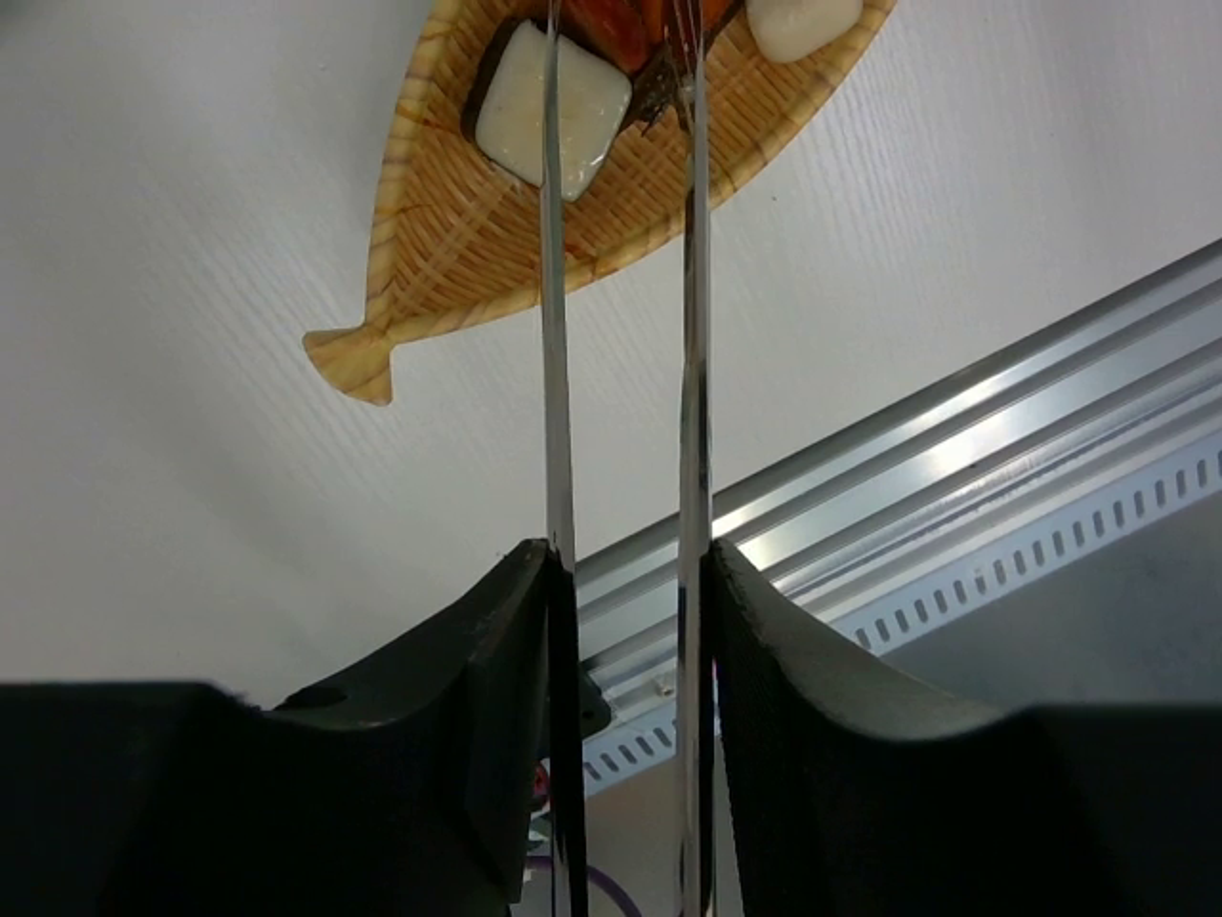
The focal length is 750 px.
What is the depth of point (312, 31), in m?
0.23
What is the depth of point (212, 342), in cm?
27.6
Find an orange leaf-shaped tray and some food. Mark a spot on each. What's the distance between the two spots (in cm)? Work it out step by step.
Orange leaf-shaped tray: pixel (455, 224), depth ≈ 24.8 cm
Food: pixel (791, 29), depth ≈ 22.8 cm
Gap across the image ≈ 12.0 cm
Depth gap = 24.8 − 22.8 = 2.0 cm
Straight-line distance = √(gap across the image² + depth gap²) = √(12.0² + 2.0²) = 12.2 cm
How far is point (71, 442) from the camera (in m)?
0.29
